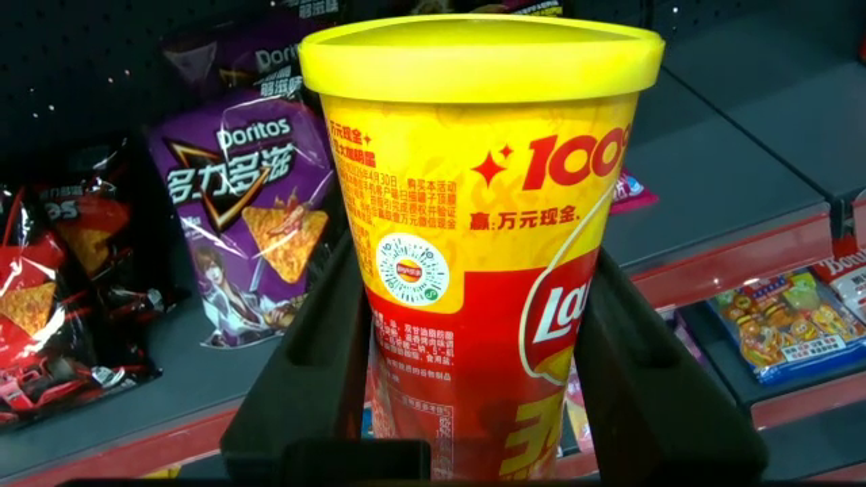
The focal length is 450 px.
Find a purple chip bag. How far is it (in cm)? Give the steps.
Location: (238, 150)
Opposite edges: (185, 229), (328, 190)
Size in pixels = √((328 - 185)² + (229 - 190)²) = 148 px
Real size ≈ 13.3 cm
Distance = focal length × real size / size in pixels = 450 × 13.3 / 148 = 40.4 cm
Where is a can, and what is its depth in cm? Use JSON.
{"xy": [479, 103], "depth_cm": 5.9}
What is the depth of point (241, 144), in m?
0.393
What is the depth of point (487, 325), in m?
0.080
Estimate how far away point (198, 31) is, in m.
0.445
